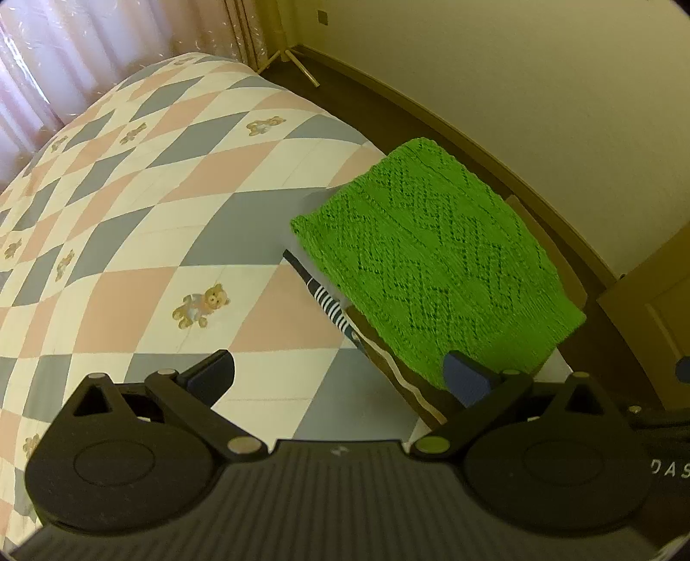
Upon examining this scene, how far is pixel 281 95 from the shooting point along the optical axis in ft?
2.13

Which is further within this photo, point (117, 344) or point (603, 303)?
point (603, 303)

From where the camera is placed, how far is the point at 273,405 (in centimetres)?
36.2

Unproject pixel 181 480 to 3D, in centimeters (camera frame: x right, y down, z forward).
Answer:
(-2.9, 3.8, 4.6)

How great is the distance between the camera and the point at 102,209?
1.662 feet

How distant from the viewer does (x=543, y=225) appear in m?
1.13

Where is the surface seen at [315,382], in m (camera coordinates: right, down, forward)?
(-0.030, 0.125, 0.374)

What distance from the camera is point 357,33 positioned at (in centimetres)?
128.4

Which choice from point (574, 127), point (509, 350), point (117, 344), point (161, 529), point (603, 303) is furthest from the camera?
point (603, 303)

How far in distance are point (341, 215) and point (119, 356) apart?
371 millimetres

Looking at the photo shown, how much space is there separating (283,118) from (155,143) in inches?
11.70

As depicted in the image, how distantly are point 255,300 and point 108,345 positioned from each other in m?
0.25

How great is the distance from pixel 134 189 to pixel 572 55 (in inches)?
47.47

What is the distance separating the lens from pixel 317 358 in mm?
387

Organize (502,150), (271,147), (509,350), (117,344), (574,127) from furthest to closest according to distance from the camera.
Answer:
(502,150) > (574,127) > (271,147) > (117,344) > (509,350)

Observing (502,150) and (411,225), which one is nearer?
(411,225)

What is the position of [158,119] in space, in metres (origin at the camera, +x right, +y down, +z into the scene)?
(-0.442, -0.386, 0.632)

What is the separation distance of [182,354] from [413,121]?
1428 millimetres

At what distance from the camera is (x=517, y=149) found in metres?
1.07

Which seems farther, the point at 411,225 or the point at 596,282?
the point at 596,282

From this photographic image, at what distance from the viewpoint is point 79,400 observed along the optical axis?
65 mm

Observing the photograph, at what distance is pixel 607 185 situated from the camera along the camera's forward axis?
797 millimetres

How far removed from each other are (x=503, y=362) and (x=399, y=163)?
240 mm
